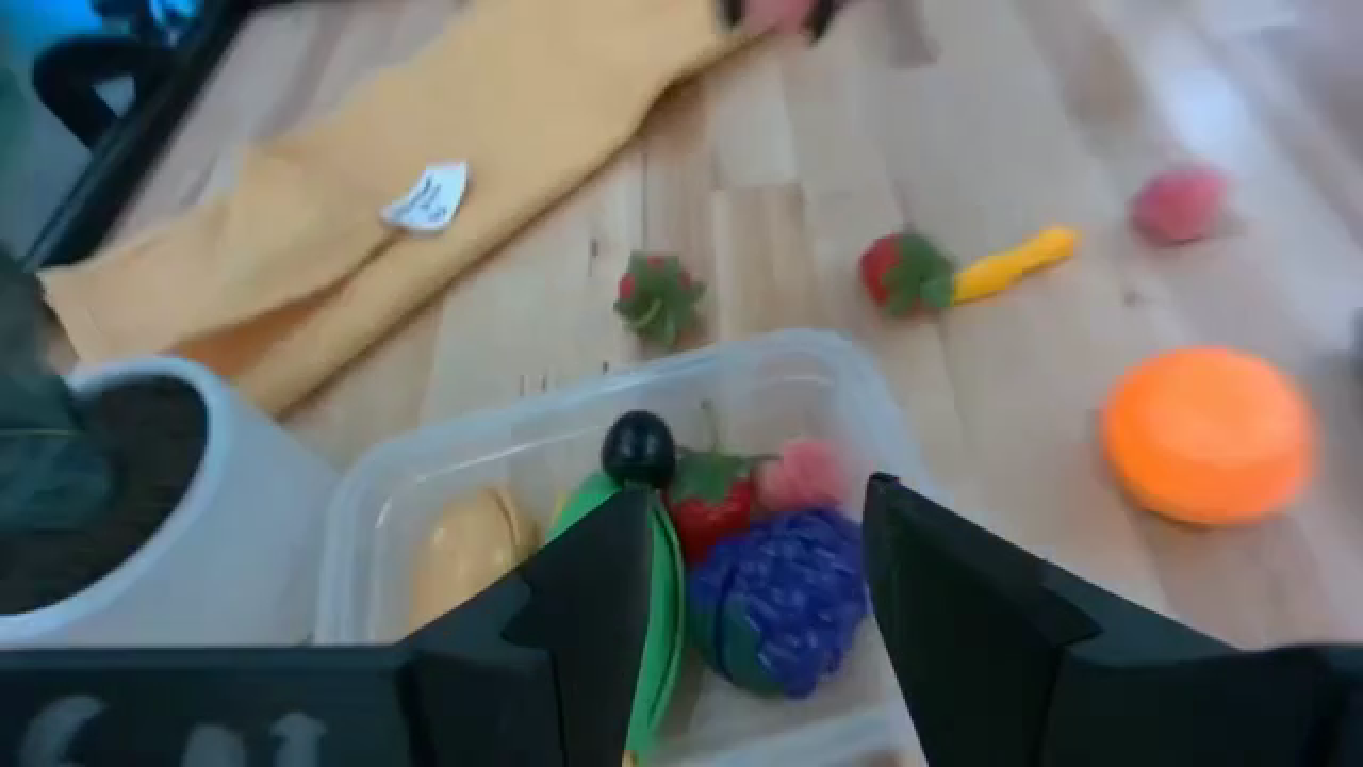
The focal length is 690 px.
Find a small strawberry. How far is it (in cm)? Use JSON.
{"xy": [663, 295], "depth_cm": 27.9}
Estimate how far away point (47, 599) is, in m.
0.188
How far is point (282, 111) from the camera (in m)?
0.454
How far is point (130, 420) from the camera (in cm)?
22.1
